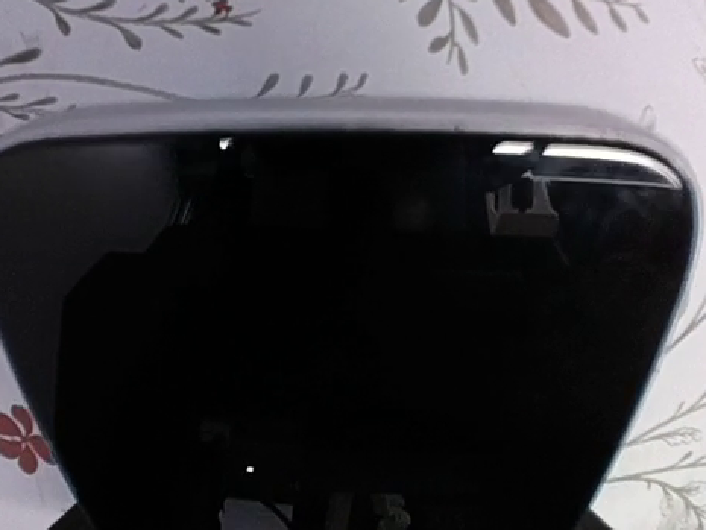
<question>i need the depth for point x=598, y=122
[centimetres] Tell me briefly.</question>
<answer>Roughly 10.2 cm.</answer>
<question>i need the depth for point x=515, y=34
[centimetres] Tell me briefly.</question>
<answer>Roughly 9.9 cm.</answer>
<question>i need the depth for point x=526, y=17
[centimetres] Tell me briefly.</question>
<answer>Roughly 9.8 cm.</answer>
